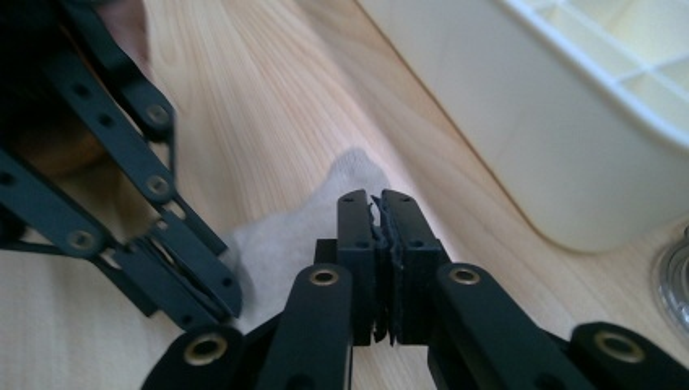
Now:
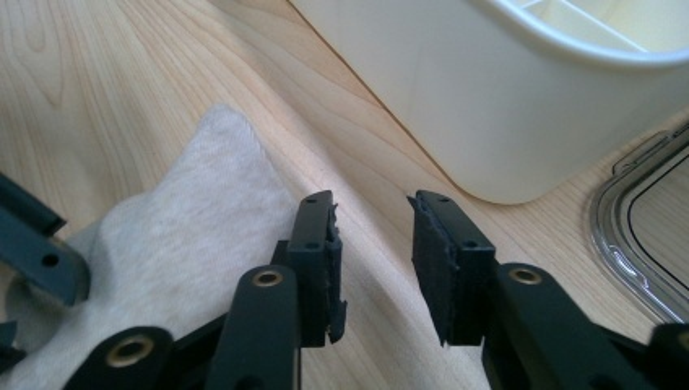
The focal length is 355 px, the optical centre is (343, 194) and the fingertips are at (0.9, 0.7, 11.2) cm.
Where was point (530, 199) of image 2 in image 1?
[604, 249]
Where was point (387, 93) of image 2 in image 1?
[477, 136]
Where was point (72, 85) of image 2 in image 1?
[198, 97]
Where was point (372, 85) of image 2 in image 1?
[462, 126]
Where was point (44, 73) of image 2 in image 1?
[176, 85]
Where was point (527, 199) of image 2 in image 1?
[600, 248]
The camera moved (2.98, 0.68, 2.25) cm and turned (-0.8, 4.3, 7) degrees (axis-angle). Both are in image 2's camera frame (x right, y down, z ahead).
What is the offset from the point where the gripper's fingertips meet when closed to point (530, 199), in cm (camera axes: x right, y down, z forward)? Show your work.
Match in image 1: (604, 249)
Lens distortion: small
Without the rotation = (604, 249) rotated by (0.8, -4.3, -7) degrees = (569, 212)
Parallax in x = 569 - 530 = 39 px
Pixels from centre = 569 - 343 = 226 px
Depth = (focal length × move right - pixels from centre × move ahead) / parallax = (355 × 2.98 - 226 × 2.25) / 39 = (1057.9 - 508.5) / 39 = 549.4 / 39 = 14.1 cm
Right of the camera = (x - centre x) × depth / focal length = (530 - 343) × 14.1 / 355 = 7.4 cm
Down from the camera = (y - centre y) × depth / focal length = (199 - 194) × 14.1 / 355 = 0.2 cm
From the fingertips = (right, down, depth) - fingertips = (7.4, 0.2, 14.1) - (0.9, 0.7, 11.2) = (6.5, -0.5, 2.9) cm
Would closing now pinch that exact spot? no
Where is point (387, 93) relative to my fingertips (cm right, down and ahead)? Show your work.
Match in image 1: (477, 136)
Lens distortion: small
Without the rotation = (477, 136) rotated by (0.8, -4.3, -7) degrees = (440, 118)
Parallax in x = 440 - 387 = 53 px
Pixels from centre = 440 - 343 = 97 px
Depth = (focal length × move right - pixels from centre × move ahead) / parallax = (355 × 2.98 - 97 × 2.25) / 53 = (1057.9 - 218.25) / 53 = 839.65 / 53 = 15.8 cm
Right of the camera = (x - centre x) × depth / focal length = (387 - 343) × 15.8 / 355 = 2.0 cm
Down from the camera = (y - centre y) × depth / focal length = (93 - 194) × 15.8 / 355 = -4.5 cm
From the fingertips = (right, down, depth) - fingertips = (2.0, -4.5, 15.8) - (0.9, 0.7, 11.2) = (1.1, -5.2, 4.6) cm
Would closing now pinch that exact spot? no
